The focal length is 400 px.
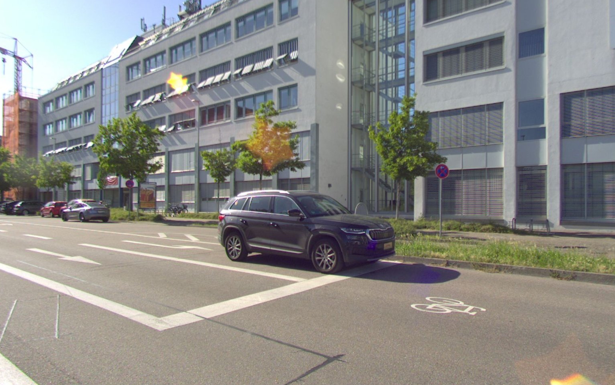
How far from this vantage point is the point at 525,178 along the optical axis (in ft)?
69.3

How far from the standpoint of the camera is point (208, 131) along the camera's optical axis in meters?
38.5

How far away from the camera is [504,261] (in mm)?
8025

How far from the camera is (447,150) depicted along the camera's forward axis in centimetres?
2376

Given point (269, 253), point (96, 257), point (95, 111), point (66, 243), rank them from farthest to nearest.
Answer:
point (95, 111) > point (66, 243) > point (96, 257) > point (269, 253)

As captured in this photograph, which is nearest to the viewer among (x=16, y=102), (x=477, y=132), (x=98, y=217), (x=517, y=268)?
(x=517, y=268)

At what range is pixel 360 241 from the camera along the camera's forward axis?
767 cm

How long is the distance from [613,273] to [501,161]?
1631 centimetres

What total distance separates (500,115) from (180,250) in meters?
21.0

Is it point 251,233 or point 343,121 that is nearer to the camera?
point 251,233

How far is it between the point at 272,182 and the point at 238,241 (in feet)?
76.7

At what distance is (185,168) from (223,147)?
20.9ft

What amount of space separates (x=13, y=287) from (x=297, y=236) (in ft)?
16.8

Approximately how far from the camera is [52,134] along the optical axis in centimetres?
6521

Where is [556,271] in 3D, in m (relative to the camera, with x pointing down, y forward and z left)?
(1.41, 7.27, -4.58)

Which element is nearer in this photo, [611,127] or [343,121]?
[611,127]

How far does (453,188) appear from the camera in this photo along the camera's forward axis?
77.5 feet

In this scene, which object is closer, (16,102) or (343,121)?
(343,121)

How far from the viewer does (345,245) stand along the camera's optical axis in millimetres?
7569

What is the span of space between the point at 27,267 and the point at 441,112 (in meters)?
21.6

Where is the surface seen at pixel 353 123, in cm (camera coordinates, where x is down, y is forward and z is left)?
(-567, 3416, -396)

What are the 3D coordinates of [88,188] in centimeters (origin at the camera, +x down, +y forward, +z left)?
(-48, 5576, 2999)

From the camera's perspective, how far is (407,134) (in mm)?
20904
